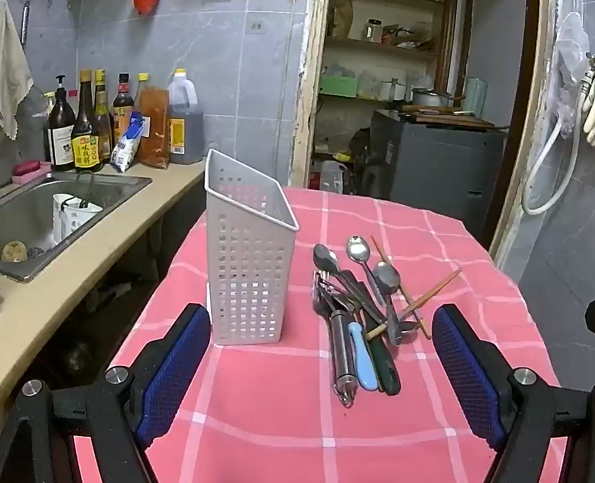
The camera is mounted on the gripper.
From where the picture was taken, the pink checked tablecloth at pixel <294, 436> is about 9.0 in away.
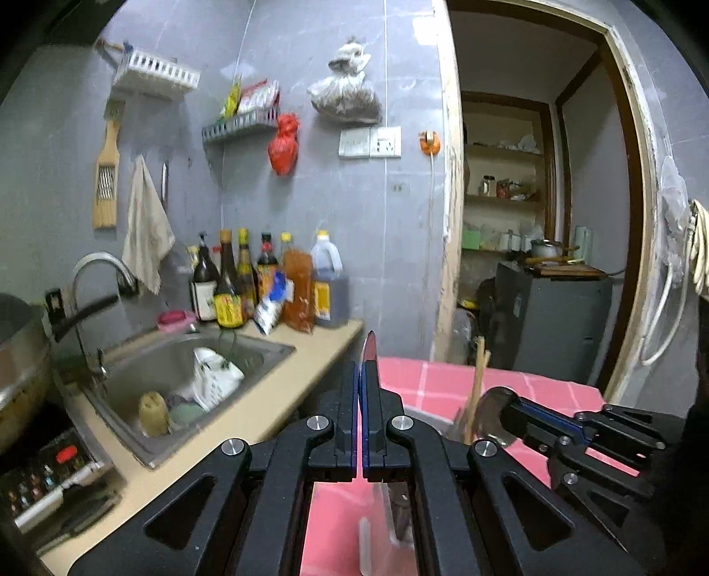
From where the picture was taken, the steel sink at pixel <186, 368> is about 23.8 in away.
